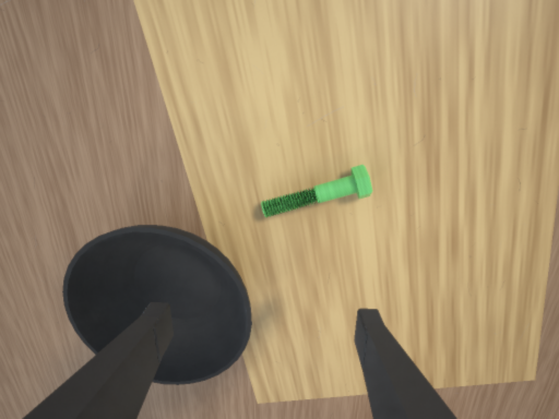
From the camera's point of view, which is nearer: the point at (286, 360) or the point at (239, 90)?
point at (239, 90)
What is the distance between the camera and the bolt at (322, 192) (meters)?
0.186
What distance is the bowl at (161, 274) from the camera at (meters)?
0.228
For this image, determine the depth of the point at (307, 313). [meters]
0.237
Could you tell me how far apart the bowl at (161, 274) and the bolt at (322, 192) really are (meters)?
0.138
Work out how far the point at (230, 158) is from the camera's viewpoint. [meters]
0.197
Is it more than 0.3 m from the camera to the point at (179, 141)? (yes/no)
no
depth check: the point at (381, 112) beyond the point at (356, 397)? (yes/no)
no
